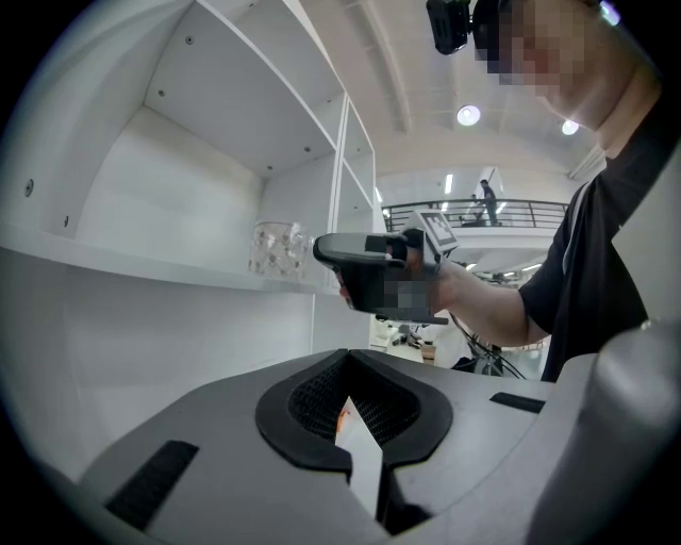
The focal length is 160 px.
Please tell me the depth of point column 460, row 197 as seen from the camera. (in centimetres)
388.2

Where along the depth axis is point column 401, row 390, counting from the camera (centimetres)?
6.1

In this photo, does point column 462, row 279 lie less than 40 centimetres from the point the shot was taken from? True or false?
True.

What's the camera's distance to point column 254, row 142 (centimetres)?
27.2

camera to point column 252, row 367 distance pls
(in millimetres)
379

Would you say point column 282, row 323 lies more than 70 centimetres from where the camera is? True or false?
False.

